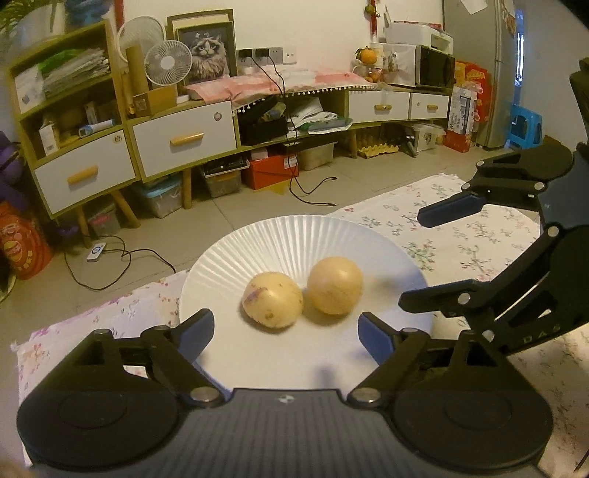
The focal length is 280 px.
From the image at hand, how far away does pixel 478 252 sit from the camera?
11.62 inches

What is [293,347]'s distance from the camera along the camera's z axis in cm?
21.7

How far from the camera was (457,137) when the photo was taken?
150.6 cm

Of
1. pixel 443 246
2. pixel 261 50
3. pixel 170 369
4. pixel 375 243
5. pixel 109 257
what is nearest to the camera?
pixel 170 369

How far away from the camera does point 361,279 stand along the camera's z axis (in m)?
0.229

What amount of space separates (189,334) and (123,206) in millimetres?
1000

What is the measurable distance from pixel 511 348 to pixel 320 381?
0.421ft

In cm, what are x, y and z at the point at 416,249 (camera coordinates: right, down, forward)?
(15.9, -0.2, 30.7)

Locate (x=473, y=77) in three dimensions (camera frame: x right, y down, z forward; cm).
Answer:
(129.3, -120.5, 125.7)

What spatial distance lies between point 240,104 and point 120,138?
444 millimetres

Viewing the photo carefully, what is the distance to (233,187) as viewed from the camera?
3.657ft

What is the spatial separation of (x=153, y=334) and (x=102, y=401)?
0.045 meters

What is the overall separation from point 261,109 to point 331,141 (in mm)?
421

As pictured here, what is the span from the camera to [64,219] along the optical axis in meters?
0.791

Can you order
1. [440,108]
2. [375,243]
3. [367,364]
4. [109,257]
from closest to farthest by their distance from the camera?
[367,364]
[375,243]
[109,257]
[440,108]

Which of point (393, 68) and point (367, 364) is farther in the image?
point (393, 68)

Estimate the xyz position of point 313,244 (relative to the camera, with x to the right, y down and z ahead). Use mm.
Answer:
(29, -8, 292)

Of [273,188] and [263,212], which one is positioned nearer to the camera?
[263,212]

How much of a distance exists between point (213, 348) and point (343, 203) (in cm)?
91.2

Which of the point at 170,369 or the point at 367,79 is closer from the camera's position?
the point at 170,369

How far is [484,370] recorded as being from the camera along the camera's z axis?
0.058 metres

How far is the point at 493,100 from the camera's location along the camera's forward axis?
136.8cm

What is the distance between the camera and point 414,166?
1.305 meters
